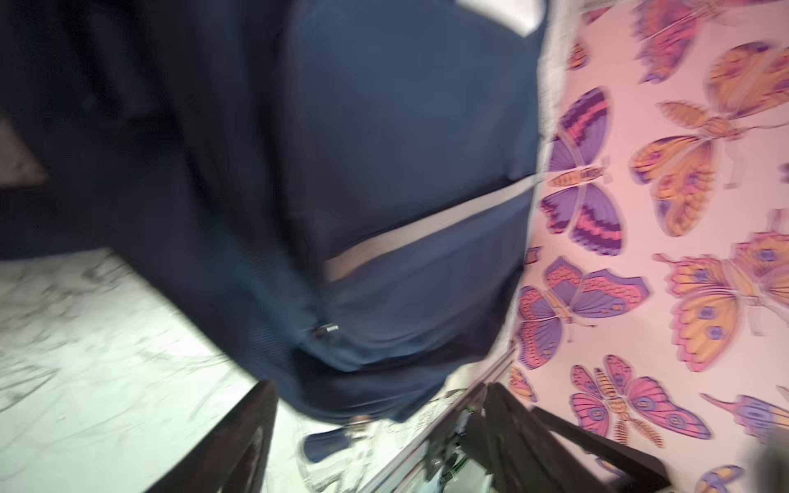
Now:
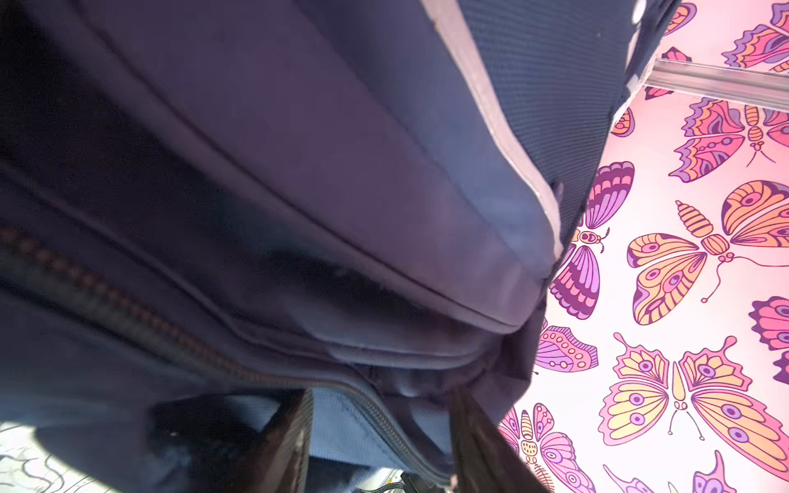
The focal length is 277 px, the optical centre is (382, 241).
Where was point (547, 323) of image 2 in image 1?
[581, 274]
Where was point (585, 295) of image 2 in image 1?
[608, 230]
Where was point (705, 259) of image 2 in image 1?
[712, 146]
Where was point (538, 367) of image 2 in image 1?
[591, 320]
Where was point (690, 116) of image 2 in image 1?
[637, 21]
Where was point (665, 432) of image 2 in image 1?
[751, 335]
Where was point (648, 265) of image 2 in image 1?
[658, 176]
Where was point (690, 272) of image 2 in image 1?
[704, 164]
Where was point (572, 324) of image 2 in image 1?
[608, 264]
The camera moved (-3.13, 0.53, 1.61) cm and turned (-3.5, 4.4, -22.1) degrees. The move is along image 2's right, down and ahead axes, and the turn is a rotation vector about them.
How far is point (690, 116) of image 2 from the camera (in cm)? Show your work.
In image 1: (637, 21)
Lens distortion: small, but non-square pixels can throw off triangulation
Estimated depth ≈ 54.6 cm
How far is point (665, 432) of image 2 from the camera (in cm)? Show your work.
In image 1: (751, 335)
Lens distortion: small, but non-square pixels can throw off triangulation
Estimated depth ≈ 49.4 cm
